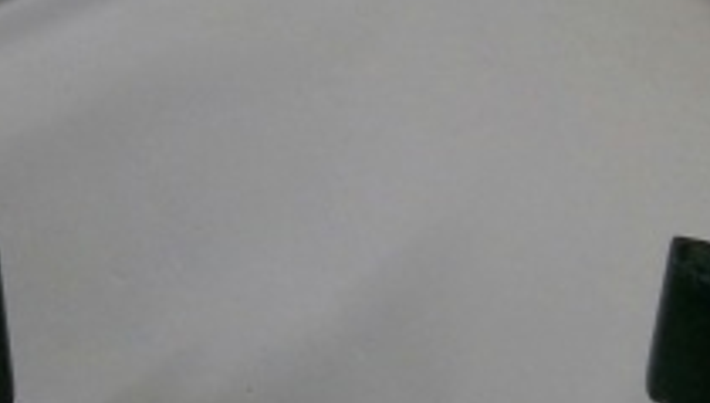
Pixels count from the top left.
(1) Give me the range from the camera to pixel (640, 72). Roughly is fine.
Solution: Approximately 21 cm.
(2) Give me the range from the camera to pixel (417, 215). Roughly is fine.
Solution: Approximately 17 cm.
(3) Give me the range from the camera to pixel (218, 116). Roughly is fine.
Solution: Approximately 17 cm.
(4) Give me the range from the camera to pixel (356, 333). Roughly is fine.
Solution: Approximately 15 cm.
(5) Give me the range from the camera to pixel (579, 397). Roughly is fine.
Solution: Approximately 15 cm.
(6) Give me the range from the camera to pixel (49, 228). Roughly is fine.
Solution: Approximately 14 cm.
